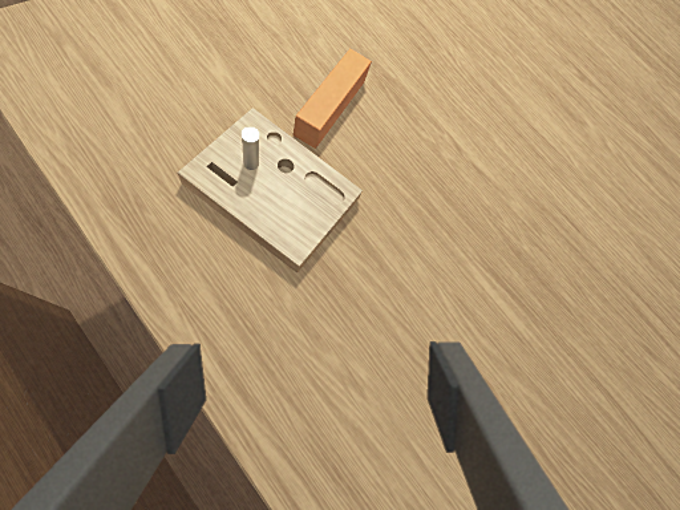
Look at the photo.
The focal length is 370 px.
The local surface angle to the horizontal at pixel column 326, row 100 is 0°.
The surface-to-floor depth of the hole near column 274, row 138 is 5 mm.
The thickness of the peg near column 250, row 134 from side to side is 15 mm.
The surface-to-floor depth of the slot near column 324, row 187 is 5 mm.
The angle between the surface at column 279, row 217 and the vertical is 90°.
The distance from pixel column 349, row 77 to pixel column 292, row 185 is 144 mm.
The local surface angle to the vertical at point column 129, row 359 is 90°.
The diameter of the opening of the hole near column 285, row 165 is 16 mm.
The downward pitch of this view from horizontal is 67°.
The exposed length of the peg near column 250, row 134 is 44 mm.
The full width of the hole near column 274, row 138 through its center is 15 mm.
